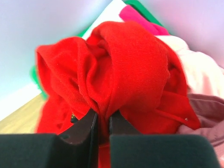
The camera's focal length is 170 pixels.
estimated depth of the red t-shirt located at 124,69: 10 cm
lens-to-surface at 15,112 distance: 36 cm
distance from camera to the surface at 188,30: 24 cm
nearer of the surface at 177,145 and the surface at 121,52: The surface at 177,145
